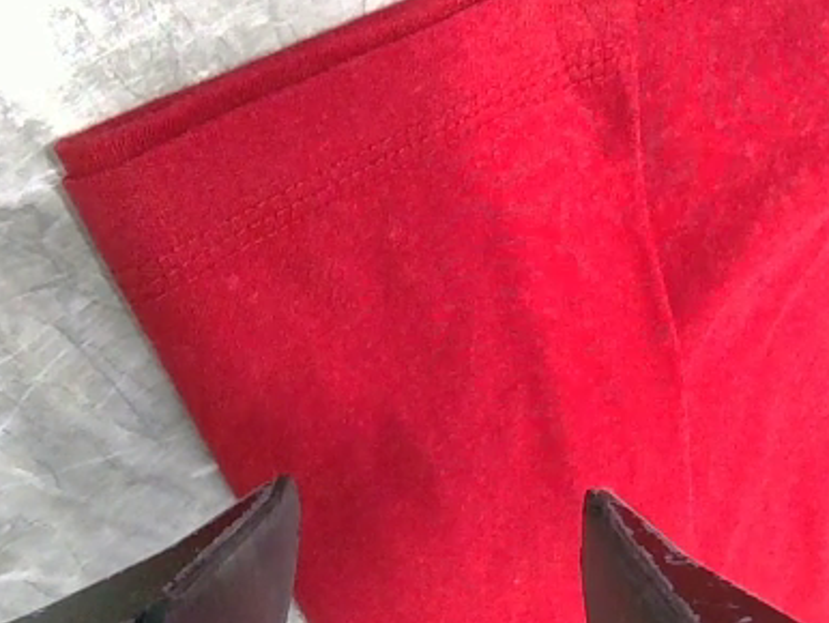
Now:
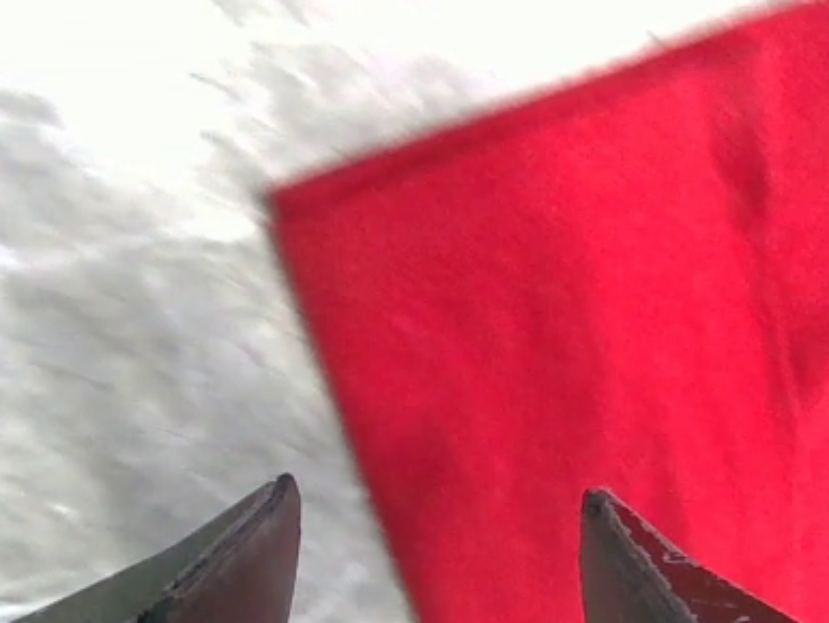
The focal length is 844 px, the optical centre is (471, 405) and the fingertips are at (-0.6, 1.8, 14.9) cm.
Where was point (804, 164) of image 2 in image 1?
[666, 80]
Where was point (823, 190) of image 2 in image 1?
[689, 107]
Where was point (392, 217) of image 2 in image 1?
[209, 165]
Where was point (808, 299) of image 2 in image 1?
[680, 224]
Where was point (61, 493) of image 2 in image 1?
out of view
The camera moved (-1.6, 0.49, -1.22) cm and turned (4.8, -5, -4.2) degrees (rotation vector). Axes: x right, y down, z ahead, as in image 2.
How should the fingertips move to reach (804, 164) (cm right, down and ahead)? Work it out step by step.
Same point in image 1: (666, 80)
Lens distortion: small
With the camera's turn undone = (666, 80) rotated by (-4.8, 5, 4.2) degrees = (760, 169)
Disparity in x = 760 - 804 = -44 px
Pixels from centre = 760 - 471 = 289 px
Depth = (focal length · move right - pixels from centre · move ahead) / disparity = (844 · (-1.6) - 289 · (-1.22)) / (-44) = (-1350.4 - (-352.58)) / (-44) = -997.82 / (-44) = 22.7 cm
Right of the camera = (x - centre x) · depth / focal length = (804 - 471) · 22.7 / 844 = 9.0 cm
Down from the camera = (y - centre y) · depth / focal length = (164 - 405) · 22.7 / 844 = -6.5 cm
Offset = (right, down, depth) - fingertips = (9.0, -6.5, 22.7) - (-0.6, 1.8, 14.9) = (9.6, -8.3, 7.8) cm
If I closed now, would that point be between the fingertips? no
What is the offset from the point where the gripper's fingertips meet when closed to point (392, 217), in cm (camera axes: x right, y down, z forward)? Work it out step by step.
Same point in image 1: (209, 165)
Lens distortion: small
With the camera's turn undone = (209, 165) rotated by (-4.8, 5, 4.2) degrees = (307, 229)
Disparity in x = 307 - 392 = -85 px
Pixels from centre = 307 - 471 = -164 px
Depth = (focal length · move right - pixels from centre · move ahead) / disparity = (844 · (-1.6) - (-164) · (-1.22)) / (-85) = (-1350.4 - 200.08) / (-85) = -1550.48 / (-85) = 18.2 cm
Right of the camera = (x - centre x) · depth / focal length = (392 - 471) · 18.2 / 844 = -1.7 cm
Down from the camera = (y - centre y) · depth / focal length = (217 - 405) · 18.2 / 844 = -4.1 cm
Offset = (right, down, depth) - fingertips = (-1.7, -4.1, 18.2) - (-0.6, 1.8, 14.9) = (-1.1, -5.9, 3.3) cm
If I closed now, would that point be between the fingertips? no
